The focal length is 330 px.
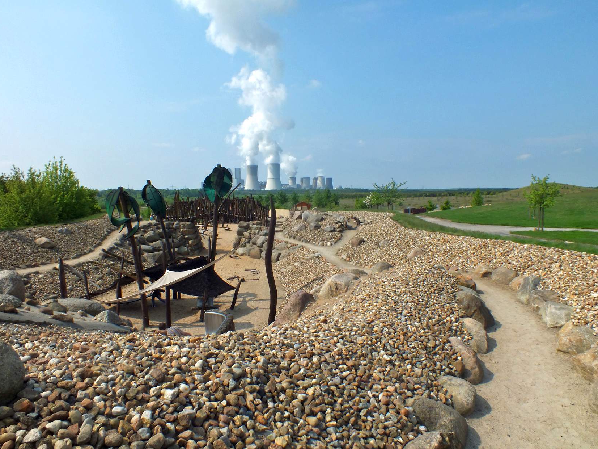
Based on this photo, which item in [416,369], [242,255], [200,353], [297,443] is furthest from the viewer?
[242,255]

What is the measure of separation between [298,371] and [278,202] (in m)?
58.5

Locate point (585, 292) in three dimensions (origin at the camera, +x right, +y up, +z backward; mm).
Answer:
(6601, -1565, -7664)

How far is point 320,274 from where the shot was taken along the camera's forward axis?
12752 mm

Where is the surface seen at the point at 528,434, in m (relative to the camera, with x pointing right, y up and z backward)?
(2.96, -2.71, -4.28)

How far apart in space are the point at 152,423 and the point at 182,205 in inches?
979

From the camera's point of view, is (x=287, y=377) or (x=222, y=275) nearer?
(x=287, y=377)

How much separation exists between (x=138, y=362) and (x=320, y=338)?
256 cm

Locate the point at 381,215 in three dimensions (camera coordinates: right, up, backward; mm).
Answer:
(5248, 555, -21064)

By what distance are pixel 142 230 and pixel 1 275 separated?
37.3 feet

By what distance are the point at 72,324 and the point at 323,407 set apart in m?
4.68

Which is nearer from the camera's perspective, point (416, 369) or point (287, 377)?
point (287, 377)

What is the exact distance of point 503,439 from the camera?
4.20 meters

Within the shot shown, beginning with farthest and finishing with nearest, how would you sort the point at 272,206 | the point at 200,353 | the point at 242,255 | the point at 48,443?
1. the point at 242,255
2. the point at 272,206
3. the point at 200,353
4. the point at 48,443

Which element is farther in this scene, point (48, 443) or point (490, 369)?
point (490, 369)

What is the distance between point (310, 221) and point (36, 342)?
54.6 feet

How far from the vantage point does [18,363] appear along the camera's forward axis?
113 inches

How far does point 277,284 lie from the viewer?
13.2 m

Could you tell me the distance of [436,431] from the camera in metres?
3.81

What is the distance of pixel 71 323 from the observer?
5718 mm

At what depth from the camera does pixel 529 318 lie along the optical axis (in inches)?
294

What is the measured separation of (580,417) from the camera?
458 cm

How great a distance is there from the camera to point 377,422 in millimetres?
3830
